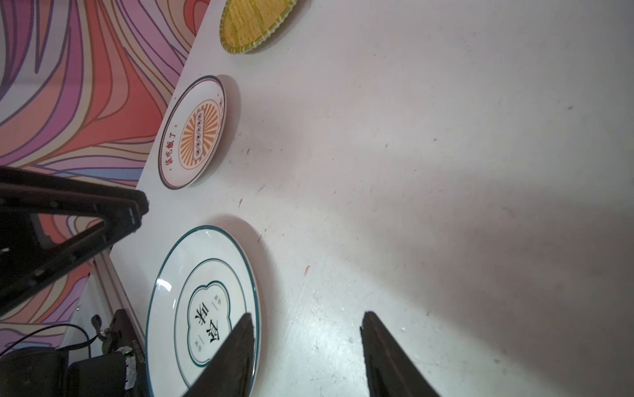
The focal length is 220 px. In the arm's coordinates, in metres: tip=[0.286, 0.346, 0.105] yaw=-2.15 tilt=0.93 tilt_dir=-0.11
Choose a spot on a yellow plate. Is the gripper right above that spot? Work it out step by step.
Yellow plate: at (255, 23)
Spot straight below the gripper: (376, 307)
Error right in the picture: about -0.136 m
Error up in the picture: about 0.353 m
Picture right, in the arm's axes = (cos(yaw), sin(yaw)) = (cos(-2.15), sin(-2.15)) = (-0.547, -0.837)
Picture up, in the arm's axes = (-sin(yaw), cos(yaw)) = (0.837, -0.547)
Move = error right * picture right + error up * picture up = -0.136 * (-0.547, -0.837) + 0.353 * (0.837, -0.547) = (0.370, -0.079) m
Target = tip + move = (0.286, 0.346) + (0.370, -0.079) = (0.656, 0.267) m
Distance to move = sqrt(0.370^2 + (-0.079)^2) = 0.378 m
Lined up (within 0.02 m)? 0.378 >= 0.02, so no
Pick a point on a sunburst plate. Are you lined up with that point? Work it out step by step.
Sunburst plate: at (192, 134)
Spot straight below the gripper: (376, 307)
Error right in the picture: about -0.278 m
Error up in the picture: about 0.231 m
Picture right, in the arm's axes = (cos(yaw), sin(yaw)) = (cos(-2.15), sin(-2.15)) = (-0.547, -0.837)
Picture up, in the arm's axes = (-sin(yaw), cos(yaw)) = (0.837, -0.547)
Move = error right * picture right + error up * picture up = -0.278 * (-0.547, -0.837) + 0.231 * (0.837, -0.547) = (0.345, 0.106) m
Target = tip + move = (0.286, 0.346) + (0.345, 0.106) = (0.631, 0.452) m
Distance to move = sqrt(0.345^2 + 0.106^2) = 0.361 m
Lined up (within 0.02 m)? 0.361 >= 0.02, so no
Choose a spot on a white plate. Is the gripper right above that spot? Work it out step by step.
White plate: at (202, 310)
Spot straight below the gripper: (376, 307)
Error right in the picture: about -0.210 m
Error up in the picture: about -0.015 m
Picture right, in the arm's axes = (cos(yaw), sin(yaw)) = (cos(-2.15), sin(-2.15)) = (-0.547, -0.837)
Picture up, in the arm's axes = (-sin(yaw), cos(yaw)) = (0.837, -0.547)
Move = error right * picture right + error up * picture up = -0.210 * (-0.547, -0.837) + (-0.015) * (0.837, -0.547) = (0.102, 0.184) m
Target = tip + move = (0.286, 0.346) + (0.102, 0.184) = (0.388, 0.530) m
Distance to move = sqrt(0.102^2 + 0.184^2) = 0.210 m
Lined up (within 0.02 m)? 0.210 >= 0.02, so no
